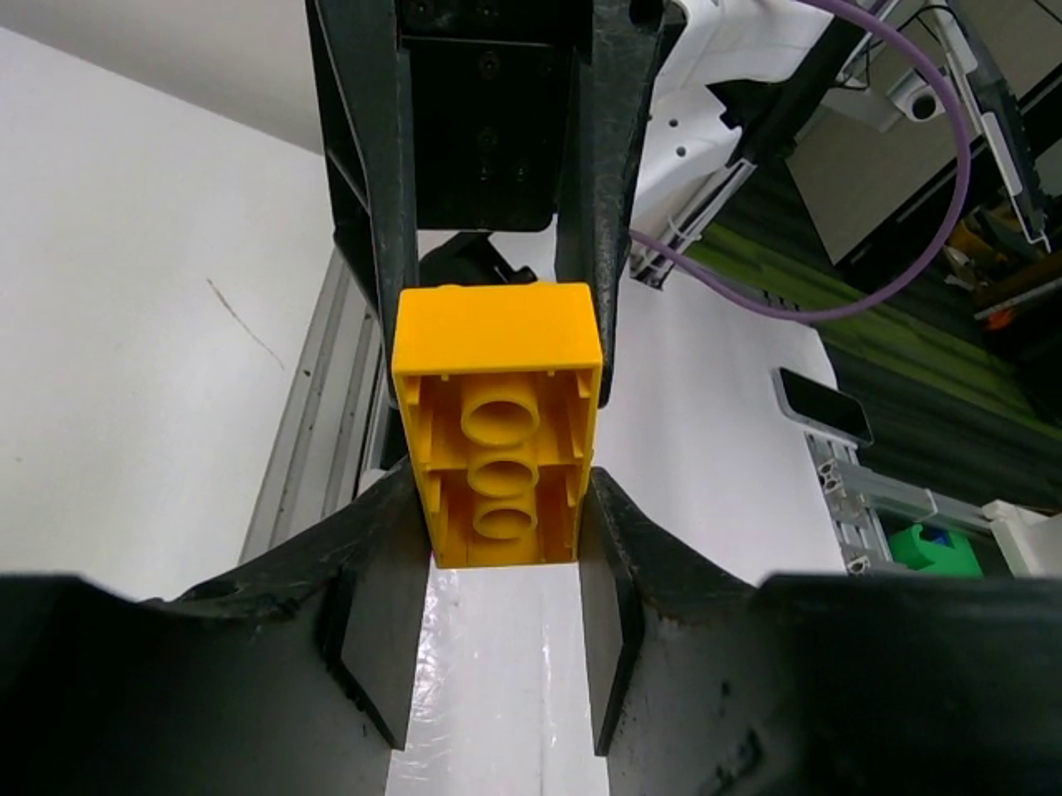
What's the depth to the yellow-orange lego at 495,365?
Answer: 9.9 cm
I'm wondering whether the yellow-orange lego at 495,365 is less wide than 2 cm. True or false?
Answer: False
